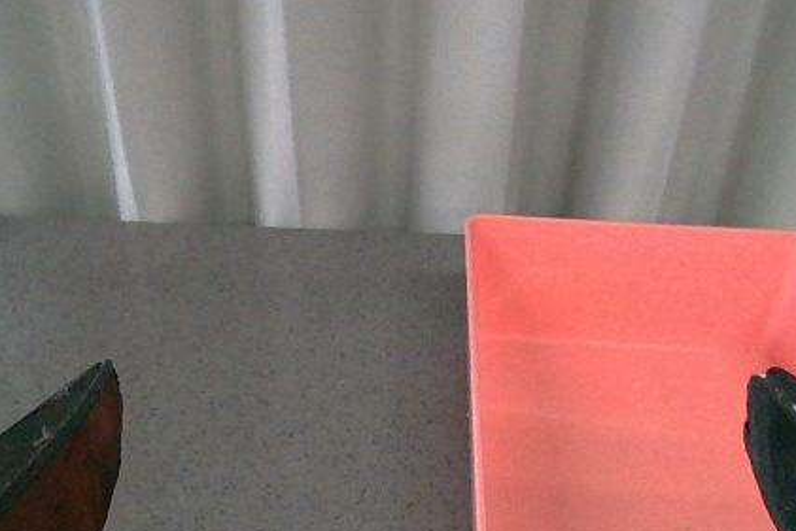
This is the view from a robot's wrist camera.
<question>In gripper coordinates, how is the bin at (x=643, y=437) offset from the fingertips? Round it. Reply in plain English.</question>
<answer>To touch the bin at (x=643, y=437), the robot must shift its gripper 17 centimeters right, 29 centimeters down and 27 centimeters forward.</answer>
